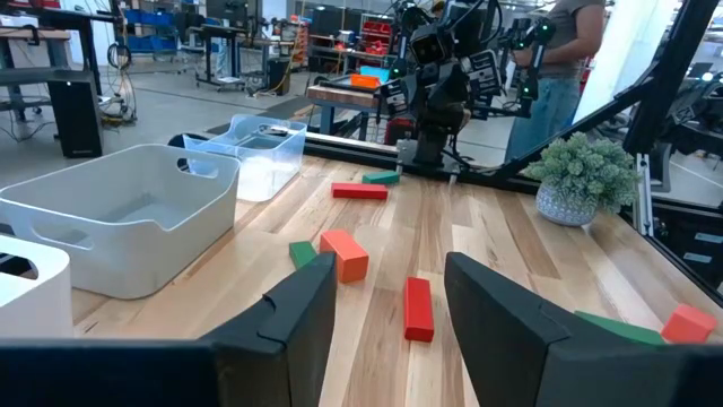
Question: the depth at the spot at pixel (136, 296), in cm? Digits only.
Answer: 31.8

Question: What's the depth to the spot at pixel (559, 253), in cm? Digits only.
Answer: 49.9

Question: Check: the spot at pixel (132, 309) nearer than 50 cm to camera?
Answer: Yes

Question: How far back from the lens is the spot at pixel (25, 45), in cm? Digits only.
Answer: 289.3

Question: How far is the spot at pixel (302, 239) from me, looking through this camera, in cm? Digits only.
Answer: 45.1

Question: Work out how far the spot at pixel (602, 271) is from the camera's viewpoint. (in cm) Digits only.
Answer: 46.8

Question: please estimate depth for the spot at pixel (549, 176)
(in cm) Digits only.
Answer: 56.4

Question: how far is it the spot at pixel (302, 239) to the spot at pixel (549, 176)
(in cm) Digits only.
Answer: 39.1

